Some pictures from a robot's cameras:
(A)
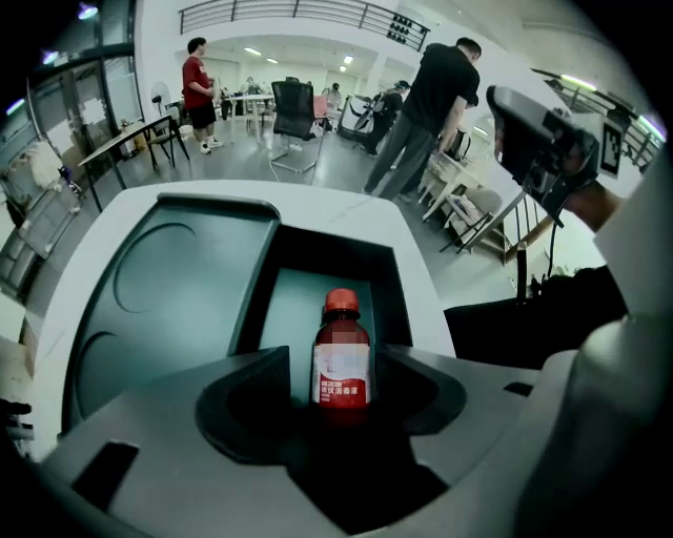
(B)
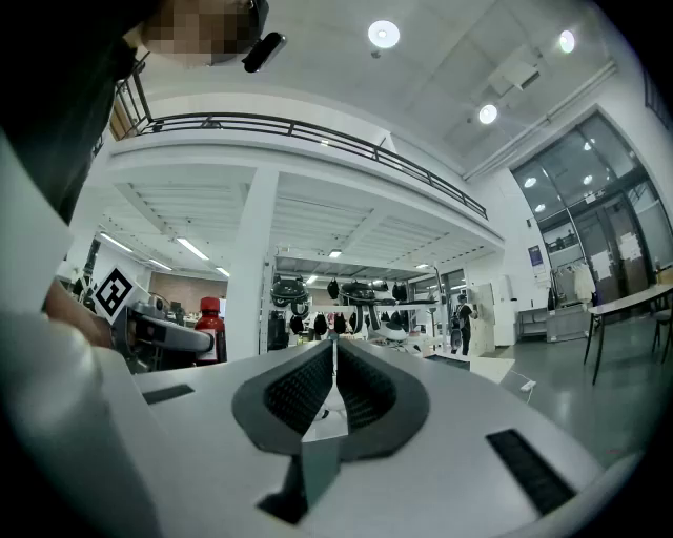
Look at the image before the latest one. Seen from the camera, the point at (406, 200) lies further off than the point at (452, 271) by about 0.47 metres.
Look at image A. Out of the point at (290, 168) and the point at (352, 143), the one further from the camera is the point at (352, 143).
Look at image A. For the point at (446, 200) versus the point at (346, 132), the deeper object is the point at (346, 132).
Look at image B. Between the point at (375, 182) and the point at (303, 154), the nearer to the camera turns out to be the point at (303, 154).
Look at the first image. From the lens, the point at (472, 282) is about 1.47 metres away.
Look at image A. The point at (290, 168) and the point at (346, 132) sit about 2.38 metres from each other.
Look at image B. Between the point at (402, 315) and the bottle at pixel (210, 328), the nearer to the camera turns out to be the bottle at pixel (210, 328).
